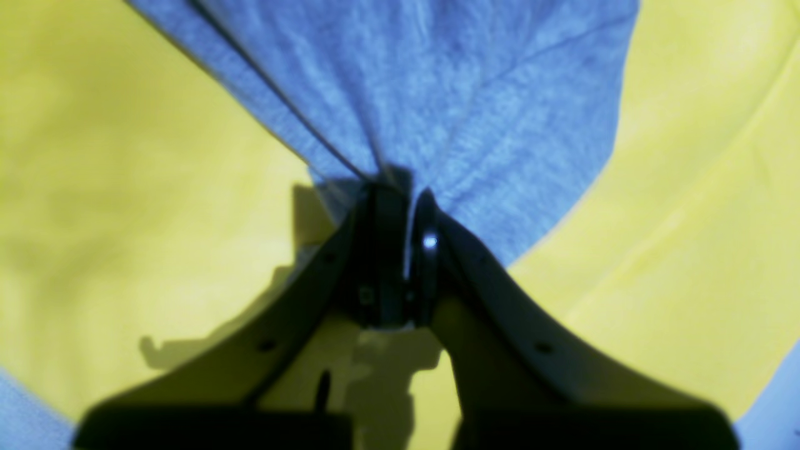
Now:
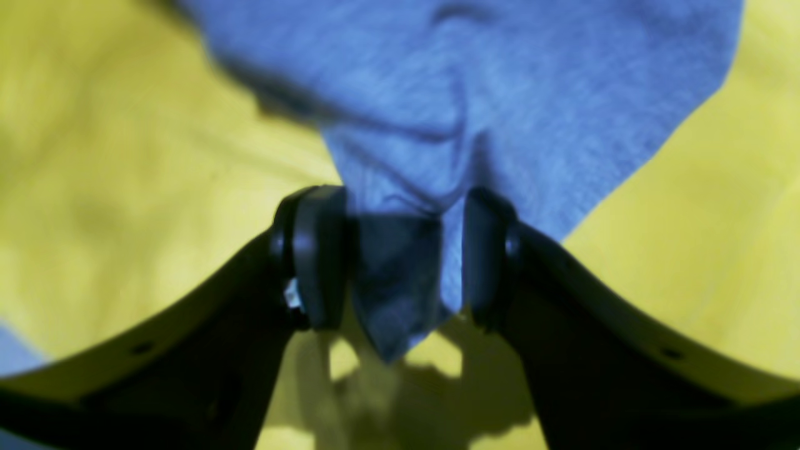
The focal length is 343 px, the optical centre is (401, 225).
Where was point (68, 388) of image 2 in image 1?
on the gripper
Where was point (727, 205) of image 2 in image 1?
[537, 293]
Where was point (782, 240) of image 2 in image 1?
[577, 317]
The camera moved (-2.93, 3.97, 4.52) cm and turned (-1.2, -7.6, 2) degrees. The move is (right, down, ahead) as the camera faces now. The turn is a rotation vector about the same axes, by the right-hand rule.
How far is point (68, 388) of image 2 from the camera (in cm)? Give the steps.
Match in image 1: it moves with the camera, so can't triangulate
Estimated depth ≈ 4.4 cm
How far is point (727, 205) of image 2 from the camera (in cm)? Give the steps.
Match in image 1: (537, 293)
Lens distortion: small
With the camera's turn undone = (537, 293) rotated by (1.2, 7.6, -2) degrees = (595, 284)
Parallax in x = 595 - 727 = -132 px
Pixels from centre = 595 - 401 = 194 px
Depth = (focal length · move right - pixels from centre · move ahead) / parallax = (343 · (-2.93) - 194 · 4.52) / (-132) = (-1004.99 - 876.88) / (-132) = -1881.87 / (-132) = 14.3 cm
